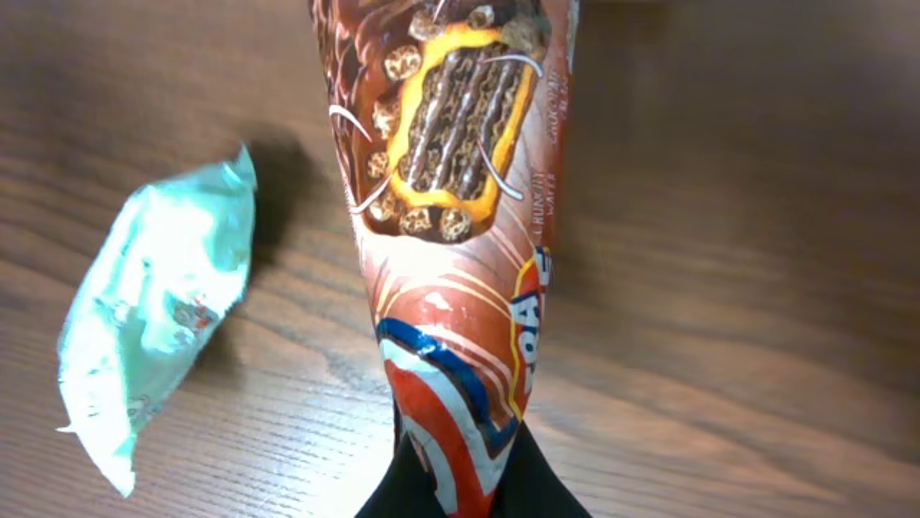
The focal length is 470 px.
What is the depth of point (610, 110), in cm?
19.4
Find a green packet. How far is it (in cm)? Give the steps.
Pixel: (164, 282)
Edge pixels: (91, 269), (209, 336)
Apparent size = √((209 − 91)² + (336 − 269)²) = 136 px
Real size ≈ 4.6 cm
Distance = focal length × real size ÷ apparent size = 470 × 4.6 ÷ 136 = 15.9 cm
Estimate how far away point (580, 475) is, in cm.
18.6
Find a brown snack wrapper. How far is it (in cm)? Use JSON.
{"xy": [449, 71], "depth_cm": 6.4}
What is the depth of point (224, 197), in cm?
16.3
